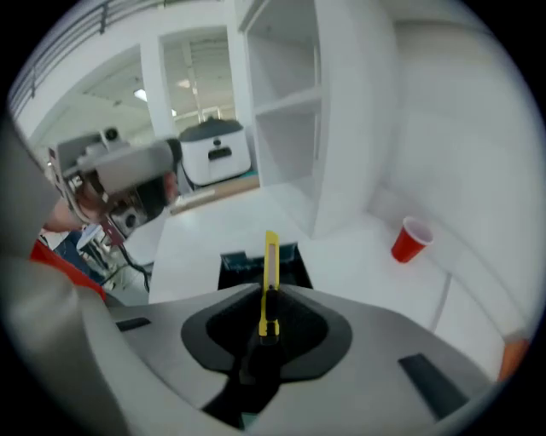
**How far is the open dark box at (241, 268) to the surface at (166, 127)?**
163.4 cm

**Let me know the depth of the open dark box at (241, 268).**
21.0 cm

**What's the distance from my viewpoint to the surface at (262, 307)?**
9.6 cm

